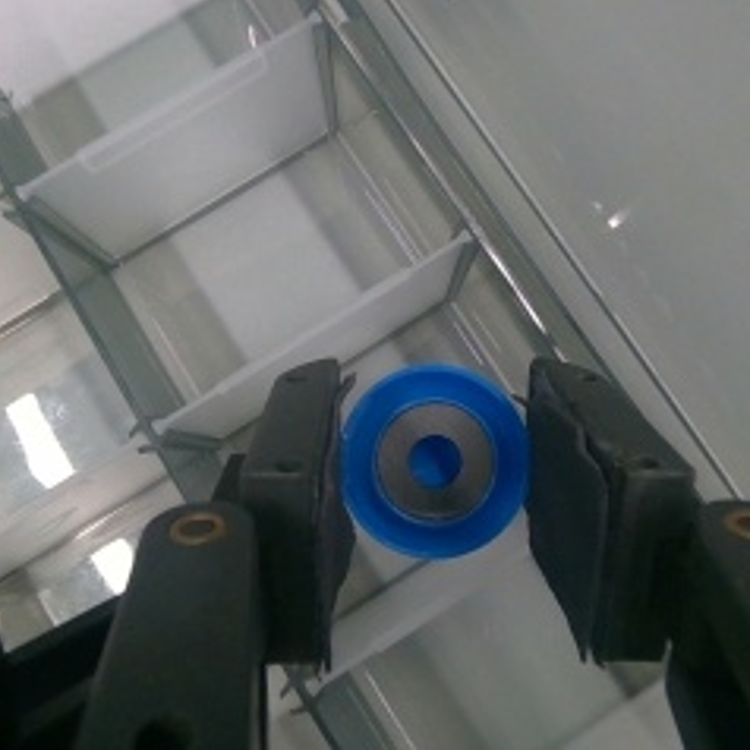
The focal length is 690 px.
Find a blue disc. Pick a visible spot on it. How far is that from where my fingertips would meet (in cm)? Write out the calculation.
Where the fingertips would meet: pixel (427, 424), depth ≈ 11.2 cm
Blue disc: pixel (414, 464), depth ≈ 9.5 cm
Ahead = object depth − fingertip depth = 9.5 − 11.2 = -1.7 cm
Right of the fingertips ≈ -0.3 cm
Down from the fingertips ≈ 0.4 cm
Straight-line distance = √(ahead² + right² + down²) = √((-1.7)² + (-0.3)² + 0.4²) = 1.8 cm
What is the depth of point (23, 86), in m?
0.16
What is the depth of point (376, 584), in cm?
14.8
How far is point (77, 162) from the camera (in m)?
0.12
